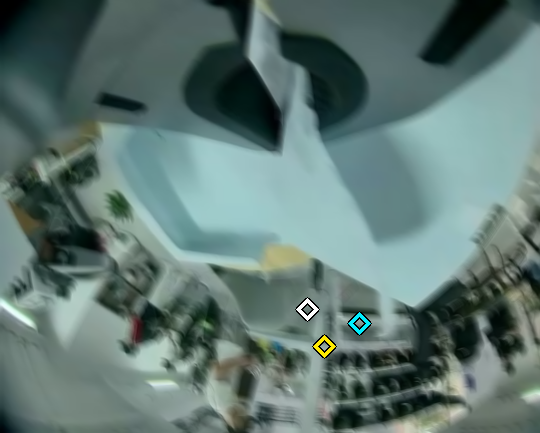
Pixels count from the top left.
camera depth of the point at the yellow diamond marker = 0.931 m
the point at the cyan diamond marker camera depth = 2.042 m
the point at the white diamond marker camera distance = 2.333 m
